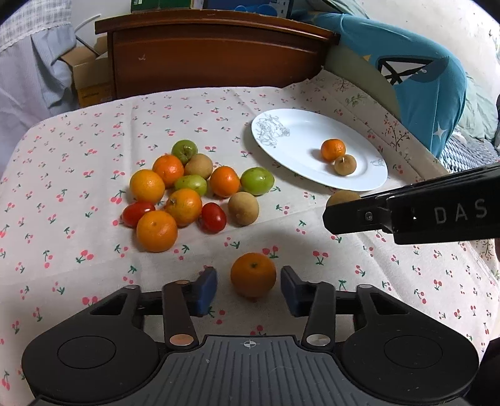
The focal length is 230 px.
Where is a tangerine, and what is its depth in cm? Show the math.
Pixel: (253, 274)
Opposite edges: (238, 294), (267, 256)
Apparent size = √((267 − 238)² + (294 − 256)²) = 48 px
True size ≈ 3.3 cm
Distance = focal length × true size / apparent size = 230 × 3.3 / 48 = 15.8 cm
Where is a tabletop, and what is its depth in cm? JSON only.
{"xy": [390, 281], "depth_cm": 18.7}
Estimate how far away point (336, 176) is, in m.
0.27
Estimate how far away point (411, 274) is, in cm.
19.5
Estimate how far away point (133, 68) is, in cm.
35.3
